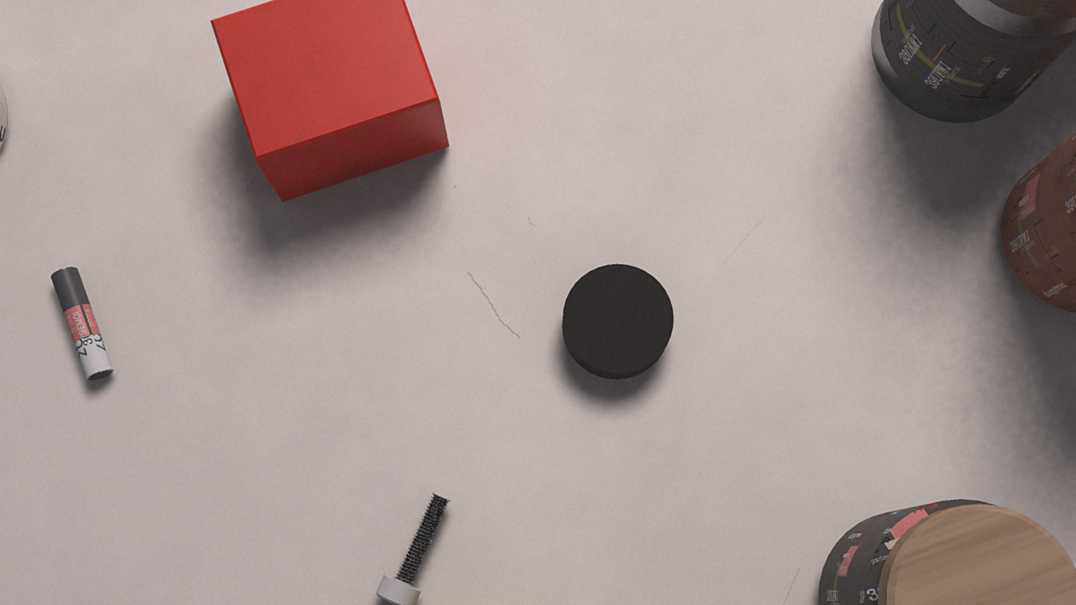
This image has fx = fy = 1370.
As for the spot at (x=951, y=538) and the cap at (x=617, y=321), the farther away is the cap at (x=617, y=321).
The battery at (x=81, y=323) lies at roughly 523 millimetres from the camera.
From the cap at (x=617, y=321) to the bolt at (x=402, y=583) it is 126 millimetres.
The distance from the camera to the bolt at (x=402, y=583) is 502 millimetres.
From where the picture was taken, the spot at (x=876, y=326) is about 533 millimetres away.
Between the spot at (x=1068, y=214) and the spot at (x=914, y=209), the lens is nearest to the spot at (x=1068, y=214).
